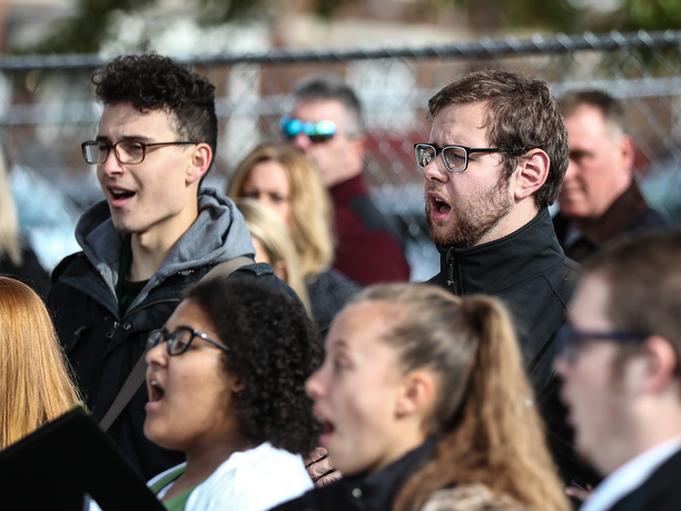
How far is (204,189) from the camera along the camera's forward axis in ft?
26.1

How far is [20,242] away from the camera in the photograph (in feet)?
34.0

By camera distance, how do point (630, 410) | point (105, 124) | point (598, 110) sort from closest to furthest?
point (630, 410)
point (105, 124)
point (598, 110)

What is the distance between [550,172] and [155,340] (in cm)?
146

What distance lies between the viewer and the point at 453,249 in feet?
20.6

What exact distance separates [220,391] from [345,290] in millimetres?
4345

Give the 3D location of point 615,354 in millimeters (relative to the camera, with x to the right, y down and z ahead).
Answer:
(480, 173, 3654)

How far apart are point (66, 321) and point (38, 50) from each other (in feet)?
55.6

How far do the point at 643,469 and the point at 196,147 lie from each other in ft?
14.0

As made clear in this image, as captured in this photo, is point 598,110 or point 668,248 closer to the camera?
point 668,248

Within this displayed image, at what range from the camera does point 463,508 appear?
12.6 ft

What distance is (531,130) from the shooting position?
20.6 feet

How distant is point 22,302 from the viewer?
6.39 metres

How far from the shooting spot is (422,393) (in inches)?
170

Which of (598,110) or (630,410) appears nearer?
(630,410)

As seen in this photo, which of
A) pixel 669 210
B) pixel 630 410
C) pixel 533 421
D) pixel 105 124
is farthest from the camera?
pixel 669 210

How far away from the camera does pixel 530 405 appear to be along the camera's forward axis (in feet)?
14.3

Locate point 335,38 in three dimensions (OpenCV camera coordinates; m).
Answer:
(-0.11, -4.83, 46.56)

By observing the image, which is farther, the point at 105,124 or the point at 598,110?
the point at 598,110

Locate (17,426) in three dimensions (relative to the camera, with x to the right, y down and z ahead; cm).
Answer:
(-93, 49, 603)

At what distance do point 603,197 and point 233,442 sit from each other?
4.61 m

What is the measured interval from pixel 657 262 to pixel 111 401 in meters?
3.45

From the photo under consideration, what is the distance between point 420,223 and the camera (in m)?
18.6
